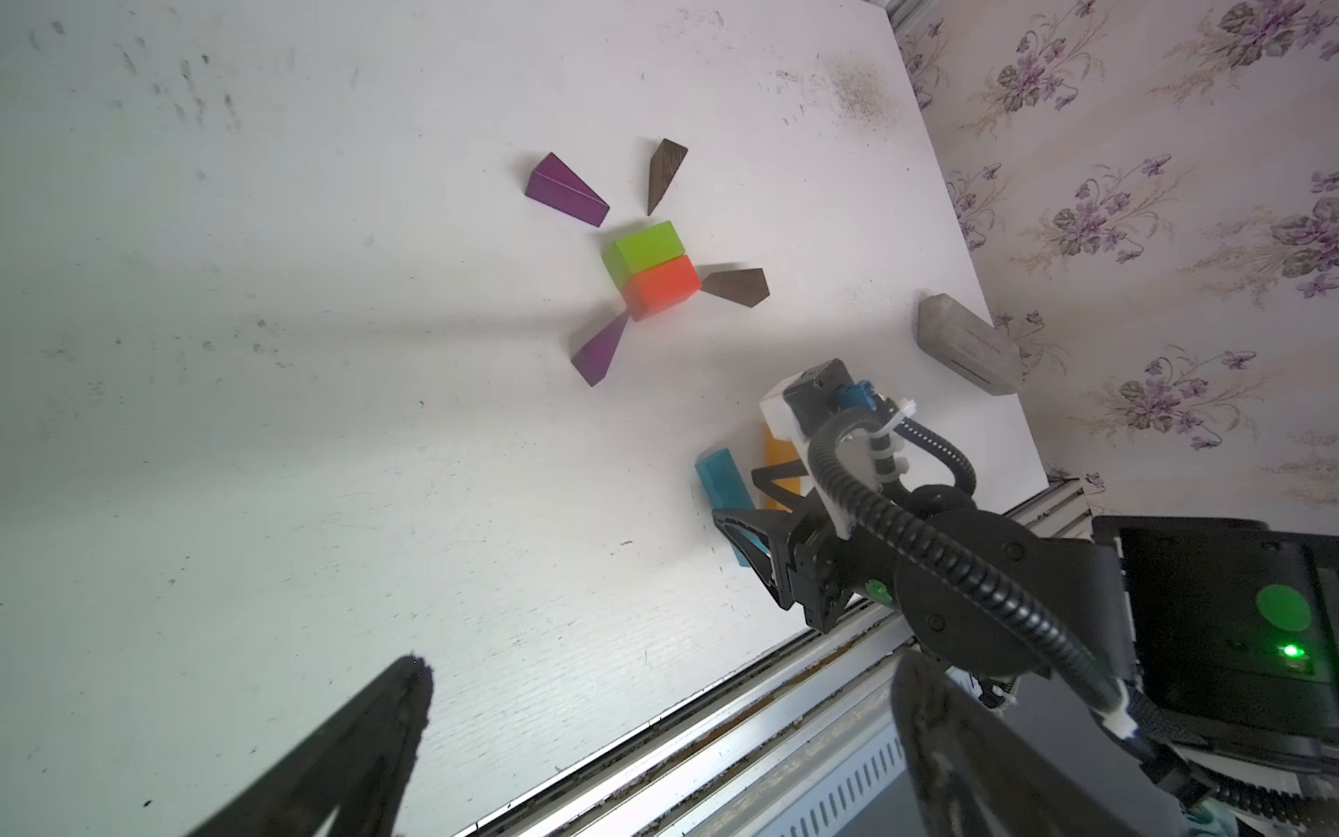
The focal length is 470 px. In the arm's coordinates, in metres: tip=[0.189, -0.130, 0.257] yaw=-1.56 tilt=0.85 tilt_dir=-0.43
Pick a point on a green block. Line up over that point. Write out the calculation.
Green block: pixel (648, 248)
Going straight down, the gripper lands at: (497, 593)
Error right in the picture ≈ 0.093 m
Error up in the picture ≈ 0.250 m
Picture right, in the arm's axes = (cos(yaw), sin(yaw)) = (cos(-1.56), sin(-1.56)) = (0.011, -1.000)
Picture up, in the arm's axes = (-sin(yaw), cos(yaw)) = (1.000, 0.011)
Move = error right * picture right + error up * picture up = 0.093 * (0.011, -1.000) + 0.250 * (1.000, 0.011) = (0.251, -0.090) m
Target = tip + move = (0.189, -0.130) + (0.251, -0.090) = (0.440, -0.220) m
Length of the move = sqrt(0.251^2 + (-0.090)^2) = 0.267 m
Lined up to begin with (within 0.02 m)? 0.267 >= 0.02, so no
